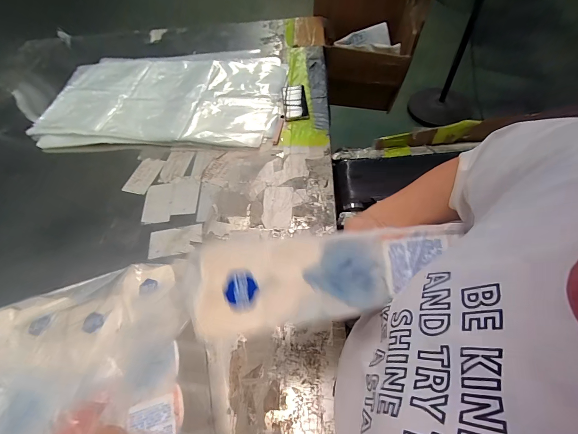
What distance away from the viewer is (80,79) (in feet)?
3.497

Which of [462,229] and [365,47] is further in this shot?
[365,47]

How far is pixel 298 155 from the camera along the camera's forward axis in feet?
2.725

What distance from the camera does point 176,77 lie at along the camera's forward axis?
1.037 m

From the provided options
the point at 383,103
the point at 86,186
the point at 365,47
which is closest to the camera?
the point at 86,186

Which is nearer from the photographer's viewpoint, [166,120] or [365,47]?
[166,120]

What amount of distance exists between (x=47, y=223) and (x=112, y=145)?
29.1cm

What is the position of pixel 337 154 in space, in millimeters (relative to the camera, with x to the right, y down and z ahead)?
(134, -174, 814)

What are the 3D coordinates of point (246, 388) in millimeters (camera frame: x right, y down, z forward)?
(-77, 307, 528)

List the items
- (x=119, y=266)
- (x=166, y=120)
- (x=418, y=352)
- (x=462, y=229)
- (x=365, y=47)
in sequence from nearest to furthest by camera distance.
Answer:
(x=418, y=352) < (x=462, y=229) < (x=119, y=266) < (x=166, y=120) < (x=365, y=47)

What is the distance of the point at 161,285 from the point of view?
508 millimetres

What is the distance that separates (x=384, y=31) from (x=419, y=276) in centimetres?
135.1

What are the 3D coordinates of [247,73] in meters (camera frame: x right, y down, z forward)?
(-0.147, -0.503, 1.034)

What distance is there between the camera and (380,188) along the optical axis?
75.8cm

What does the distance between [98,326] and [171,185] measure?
0.409 m

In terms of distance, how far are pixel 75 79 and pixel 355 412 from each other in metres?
1.341

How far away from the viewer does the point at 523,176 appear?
0.893 ft

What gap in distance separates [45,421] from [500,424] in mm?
546

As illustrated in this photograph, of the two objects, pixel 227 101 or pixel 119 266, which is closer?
pixel 119 266

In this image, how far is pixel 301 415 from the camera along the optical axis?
0.500m

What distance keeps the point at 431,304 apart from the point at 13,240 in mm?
926

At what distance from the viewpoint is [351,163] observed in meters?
0.798

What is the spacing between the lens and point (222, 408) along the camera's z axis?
51.3 cm
